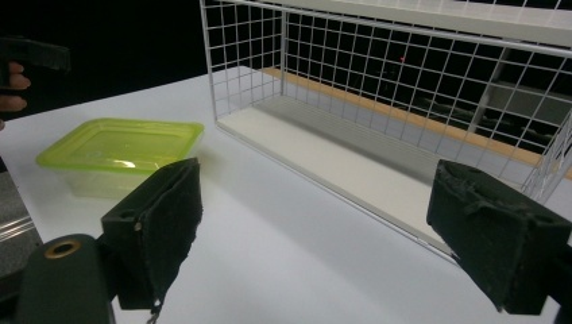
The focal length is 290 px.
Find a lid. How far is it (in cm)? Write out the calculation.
Location: (112, 145)
Edge pixels: (55, 142), (191, 149)
Size in the image = √((191 − 55)² + (149 − 142)²) = 136 px
True size ≈ 14.6 cm
Distance = focal length × true size / size in the image = 290 × 14.6 / 136 = 31.1 cm
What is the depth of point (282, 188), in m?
0.352
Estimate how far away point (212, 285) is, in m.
0.244
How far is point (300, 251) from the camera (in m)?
0.276
